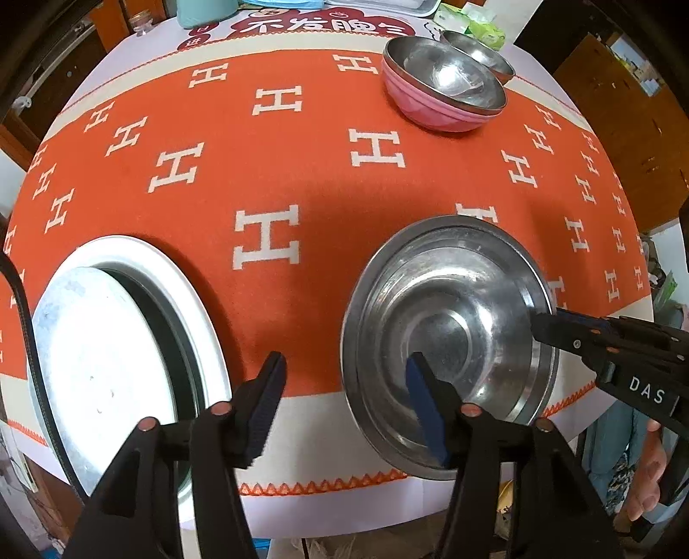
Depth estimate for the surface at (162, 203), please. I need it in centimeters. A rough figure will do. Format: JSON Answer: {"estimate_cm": 17}
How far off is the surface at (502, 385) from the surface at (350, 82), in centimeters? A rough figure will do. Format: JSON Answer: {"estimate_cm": 32}
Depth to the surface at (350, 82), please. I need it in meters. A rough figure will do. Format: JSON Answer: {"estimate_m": 0.22}
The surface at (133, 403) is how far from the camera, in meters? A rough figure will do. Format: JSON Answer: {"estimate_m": 0.13}
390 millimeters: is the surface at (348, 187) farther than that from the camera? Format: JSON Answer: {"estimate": false}
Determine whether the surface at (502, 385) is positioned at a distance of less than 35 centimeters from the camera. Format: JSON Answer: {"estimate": true}
